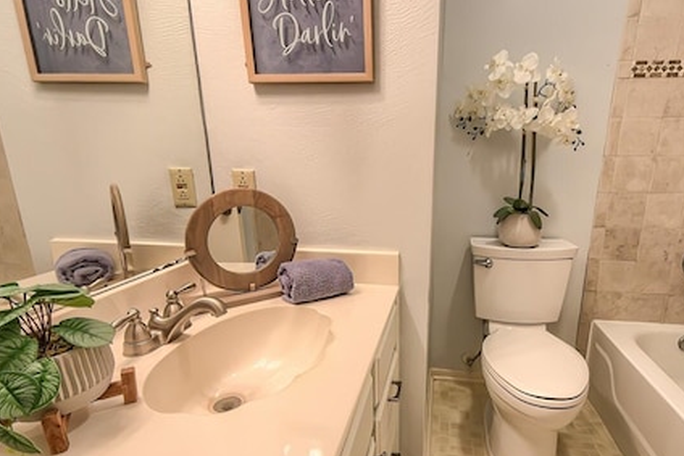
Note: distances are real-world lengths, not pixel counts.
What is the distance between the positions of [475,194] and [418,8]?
907mm

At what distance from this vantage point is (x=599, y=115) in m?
1.48

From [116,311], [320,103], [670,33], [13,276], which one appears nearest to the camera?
[13,276]

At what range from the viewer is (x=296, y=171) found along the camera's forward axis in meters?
1.16

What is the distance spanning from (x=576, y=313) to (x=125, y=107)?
6.15 feet

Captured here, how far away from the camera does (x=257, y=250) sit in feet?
3.96

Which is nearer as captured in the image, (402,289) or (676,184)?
(402,289)

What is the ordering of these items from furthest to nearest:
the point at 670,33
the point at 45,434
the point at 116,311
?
the point at 670,33 > the point at 116,311 > the point at 45,434

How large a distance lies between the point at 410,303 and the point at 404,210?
0.30 meters

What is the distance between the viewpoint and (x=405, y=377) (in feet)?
4.01

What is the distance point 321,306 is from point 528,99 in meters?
1.18

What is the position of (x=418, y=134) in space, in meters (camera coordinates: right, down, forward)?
(0.22, -0.25, 1.04)

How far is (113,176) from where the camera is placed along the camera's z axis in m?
1.00

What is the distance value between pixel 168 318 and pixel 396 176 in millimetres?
652

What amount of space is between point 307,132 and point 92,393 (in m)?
0.78

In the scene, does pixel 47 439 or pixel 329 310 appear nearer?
pixel 47 439

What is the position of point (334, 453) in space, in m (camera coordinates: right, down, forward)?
(0.00, 0.30, 0.50)

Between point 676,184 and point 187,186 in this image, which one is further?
point 676,184

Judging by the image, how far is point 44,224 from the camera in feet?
2.79

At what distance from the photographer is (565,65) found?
1495 millimetres

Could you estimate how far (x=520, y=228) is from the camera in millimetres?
1475

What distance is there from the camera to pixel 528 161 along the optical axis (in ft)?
5.21

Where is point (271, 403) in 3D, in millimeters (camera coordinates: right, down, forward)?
(-103, 283, 619)
